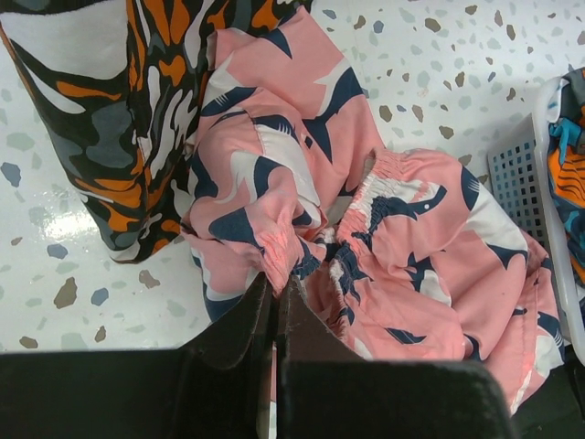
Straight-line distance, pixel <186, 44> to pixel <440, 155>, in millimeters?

around 221 mm

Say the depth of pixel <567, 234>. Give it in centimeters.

around 29.2 cm

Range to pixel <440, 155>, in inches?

around 12.3 in

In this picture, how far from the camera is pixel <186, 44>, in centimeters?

around 22.4 cm

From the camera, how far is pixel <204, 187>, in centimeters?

around 17.9 cm

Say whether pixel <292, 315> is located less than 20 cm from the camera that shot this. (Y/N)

Y

